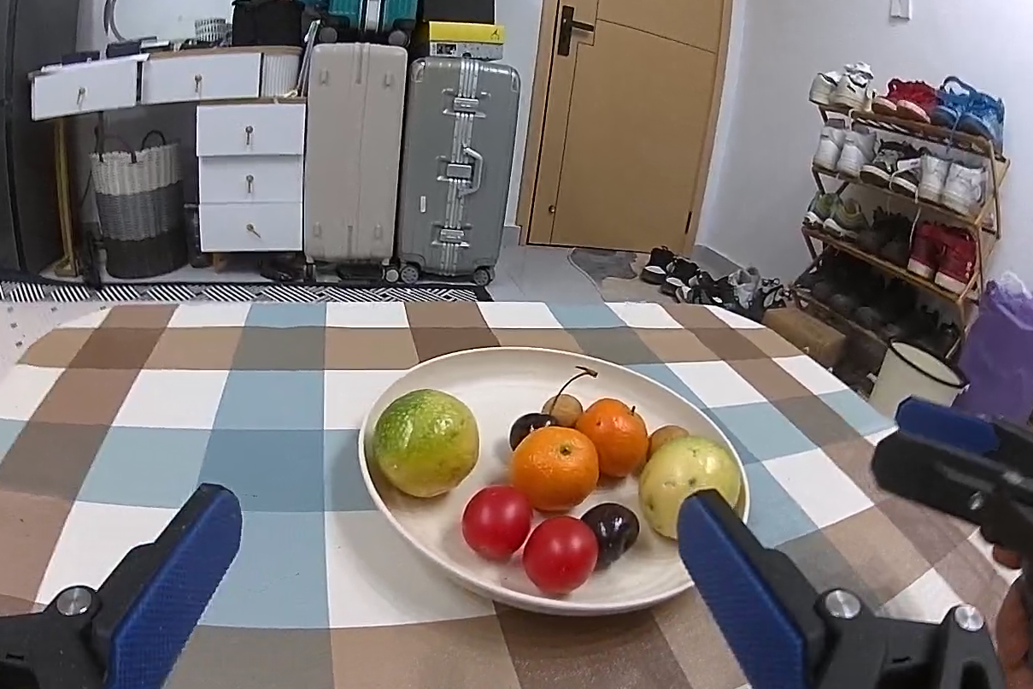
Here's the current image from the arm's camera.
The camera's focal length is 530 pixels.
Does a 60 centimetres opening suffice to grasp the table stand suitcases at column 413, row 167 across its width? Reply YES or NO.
YES.
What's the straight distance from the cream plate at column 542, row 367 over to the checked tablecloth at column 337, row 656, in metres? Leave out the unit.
0.221
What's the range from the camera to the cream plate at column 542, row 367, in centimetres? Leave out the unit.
33.6
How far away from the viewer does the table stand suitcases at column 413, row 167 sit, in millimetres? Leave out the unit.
1582
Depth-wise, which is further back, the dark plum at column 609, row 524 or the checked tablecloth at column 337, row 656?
dark plum
